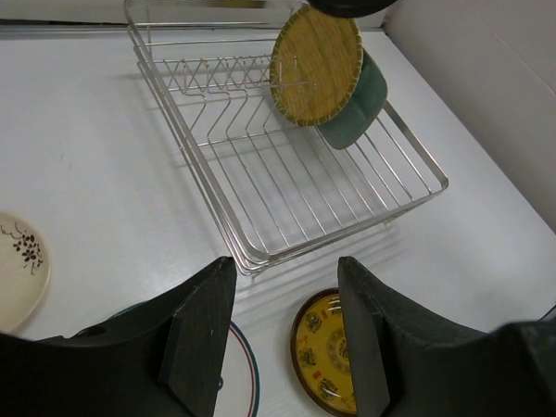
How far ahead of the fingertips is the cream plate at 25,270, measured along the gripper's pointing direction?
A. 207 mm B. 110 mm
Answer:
B
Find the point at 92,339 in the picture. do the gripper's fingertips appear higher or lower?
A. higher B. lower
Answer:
A
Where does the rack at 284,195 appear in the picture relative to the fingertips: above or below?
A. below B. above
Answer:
B
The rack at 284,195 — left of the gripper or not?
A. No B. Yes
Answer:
B
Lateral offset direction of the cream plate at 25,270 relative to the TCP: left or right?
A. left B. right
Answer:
A
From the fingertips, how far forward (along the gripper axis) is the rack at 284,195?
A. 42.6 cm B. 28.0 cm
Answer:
B
